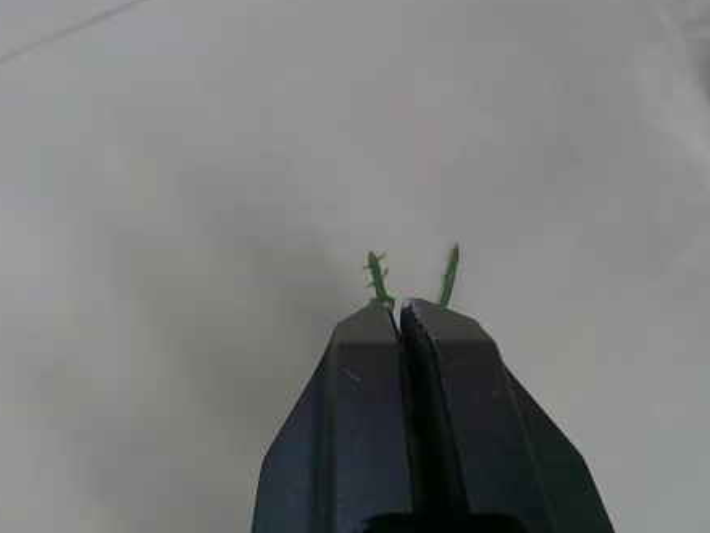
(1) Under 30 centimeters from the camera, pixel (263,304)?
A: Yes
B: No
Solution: A: Yes
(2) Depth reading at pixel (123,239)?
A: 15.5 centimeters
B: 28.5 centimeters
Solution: A: 15.5 centimeters
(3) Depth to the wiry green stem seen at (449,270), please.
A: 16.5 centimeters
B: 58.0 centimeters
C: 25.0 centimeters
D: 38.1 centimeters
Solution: A: 16.5 centimeters
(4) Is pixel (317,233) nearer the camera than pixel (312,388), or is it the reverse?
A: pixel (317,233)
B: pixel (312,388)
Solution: B: pixel (312,388)
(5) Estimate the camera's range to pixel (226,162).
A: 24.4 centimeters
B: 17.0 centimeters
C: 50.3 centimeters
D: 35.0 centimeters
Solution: B: 17.0 centimeters
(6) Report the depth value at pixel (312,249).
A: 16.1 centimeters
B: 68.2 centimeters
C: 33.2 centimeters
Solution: A: 16.1 centimeters
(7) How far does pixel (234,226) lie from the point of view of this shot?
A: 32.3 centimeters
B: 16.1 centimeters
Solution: B: 16.1 centimeters
